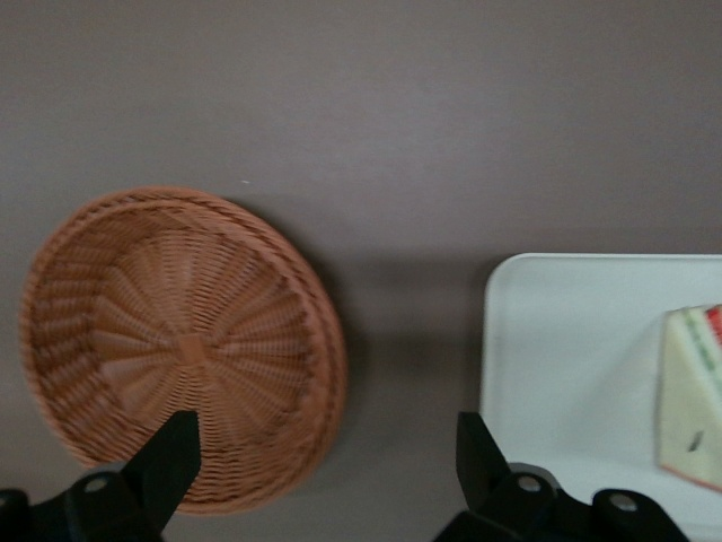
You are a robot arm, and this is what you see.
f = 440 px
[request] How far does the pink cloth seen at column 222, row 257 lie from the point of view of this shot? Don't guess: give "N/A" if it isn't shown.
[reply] N/A
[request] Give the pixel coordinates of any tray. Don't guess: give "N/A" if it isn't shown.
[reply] column 564, row 384
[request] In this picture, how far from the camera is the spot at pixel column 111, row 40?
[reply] 0.378 m.
